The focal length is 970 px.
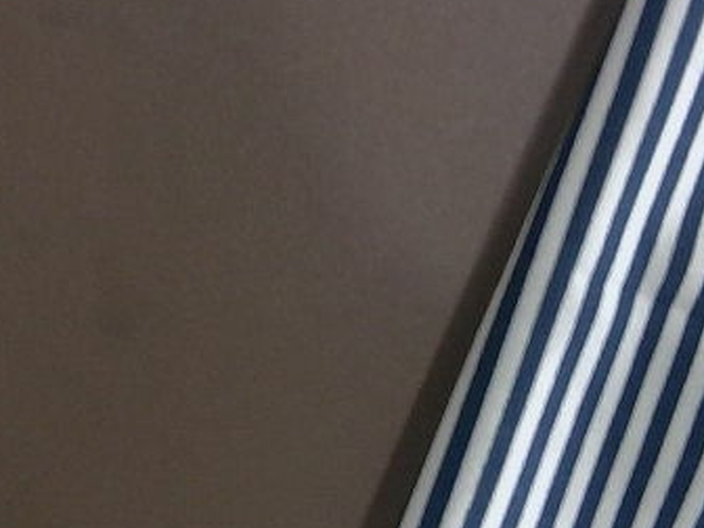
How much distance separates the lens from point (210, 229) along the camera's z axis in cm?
14.9

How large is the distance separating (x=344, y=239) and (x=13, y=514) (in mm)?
66

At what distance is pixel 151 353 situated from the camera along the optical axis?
14.9 centimetres

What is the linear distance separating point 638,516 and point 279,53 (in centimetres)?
9.4

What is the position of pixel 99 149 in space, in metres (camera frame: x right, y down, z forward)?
(-0.038, -0.017, 0.145)

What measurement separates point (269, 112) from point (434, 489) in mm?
65

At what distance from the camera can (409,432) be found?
0.510ft

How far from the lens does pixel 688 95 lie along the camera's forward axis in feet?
0.51

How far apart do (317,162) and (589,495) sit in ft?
0.23

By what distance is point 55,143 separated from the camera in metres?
0.14

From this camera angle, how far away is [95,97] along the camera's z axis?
5.70 inches

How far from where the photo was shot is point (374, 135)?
0.495 ft

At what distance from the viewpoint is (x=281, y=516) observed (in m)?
0.15

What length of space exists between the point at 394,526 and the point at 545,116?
0.07 m

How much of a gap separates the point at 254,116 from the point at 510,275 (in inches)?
1.87

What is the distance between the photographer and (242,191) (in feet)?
0.49

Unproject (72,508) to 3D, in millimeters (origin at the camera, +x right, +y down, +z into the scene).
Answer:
(-43, 37, 149)

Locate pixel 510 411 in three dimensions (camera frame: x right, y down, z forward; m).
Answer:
(0.025, 0.024, 0.156)
